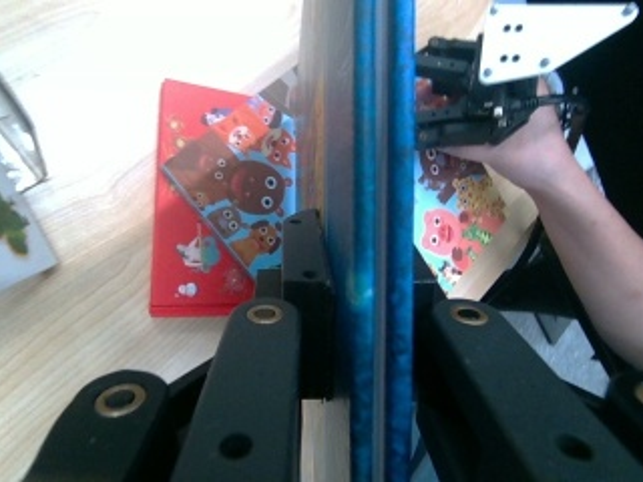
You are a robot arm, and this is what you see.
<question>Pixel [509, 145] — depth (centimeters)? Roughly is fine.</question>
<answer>37</answer>
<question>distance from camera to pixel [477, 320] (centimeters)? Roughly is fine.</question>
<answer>7</answer>
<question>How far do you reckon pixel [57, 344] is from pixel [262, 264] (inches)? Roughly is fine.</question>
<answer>6</answer>
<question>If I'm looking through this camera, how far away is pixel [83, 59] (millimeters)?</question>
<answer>297</answer>
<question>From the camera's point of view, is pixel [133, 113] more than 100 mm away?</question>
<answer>yes</answer>
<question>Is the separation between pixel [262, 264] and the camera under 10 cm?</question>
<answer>no</answer>
